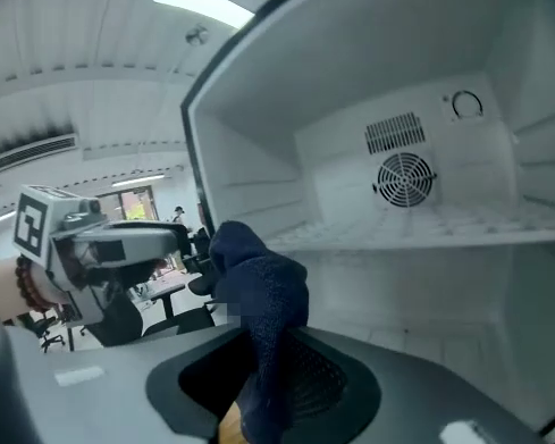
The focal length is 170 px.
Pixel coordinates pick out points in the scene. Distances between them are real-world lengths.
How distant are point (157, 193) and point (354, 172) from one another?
516.4cm

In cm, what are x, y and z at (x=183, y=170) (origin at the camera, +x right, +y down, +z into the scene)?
(-231.2, -131.1, 386.8)

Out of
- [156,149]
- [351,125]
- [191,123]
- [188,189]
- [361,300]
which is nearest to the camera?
[191,123]

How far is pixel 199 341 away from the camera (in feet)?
0.22

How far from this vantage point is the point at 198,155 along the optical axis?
0.19 meters

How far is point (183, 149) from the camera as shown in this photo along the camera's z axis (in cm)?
339.6

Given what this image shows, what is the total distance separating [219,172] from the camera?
0.20 m

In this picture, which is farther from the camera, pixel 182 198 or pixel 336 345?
pixel 182 198

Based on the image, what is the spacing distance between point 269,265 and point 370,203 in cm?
23.7

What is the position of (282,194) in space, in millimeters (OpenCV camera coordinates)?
(8, -45, 282)

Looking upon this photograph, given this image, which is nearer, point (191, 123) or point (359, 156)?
point (191, 123)

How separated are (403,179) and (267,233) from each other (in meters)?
0.22

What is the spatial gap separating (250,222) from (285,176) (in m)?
0.12

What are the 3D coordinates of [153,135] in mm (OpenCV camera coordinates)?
(-2316, -1707, 2675)

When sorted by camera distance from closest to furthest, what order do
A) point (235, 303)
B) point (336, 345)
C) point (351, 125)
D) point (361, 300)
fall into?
1. point (336, 345)
2. point (235, 303)
3. point (351, 125)
4. point (361, 300)

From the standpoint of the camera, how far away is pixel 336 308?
0.34 meters

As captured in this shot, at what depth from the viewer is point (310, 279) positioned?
31.7cm

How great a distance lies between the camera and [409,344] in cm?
19.4

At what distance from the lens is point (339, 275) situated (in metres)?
0.33

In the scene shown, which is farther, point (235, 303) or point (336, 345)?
point (235, 303)

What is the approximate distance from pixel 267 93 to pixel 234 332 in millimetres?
246

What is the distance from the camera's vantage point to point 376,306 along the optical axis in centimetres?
28.8

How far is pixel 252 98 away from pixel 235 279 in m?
0.21
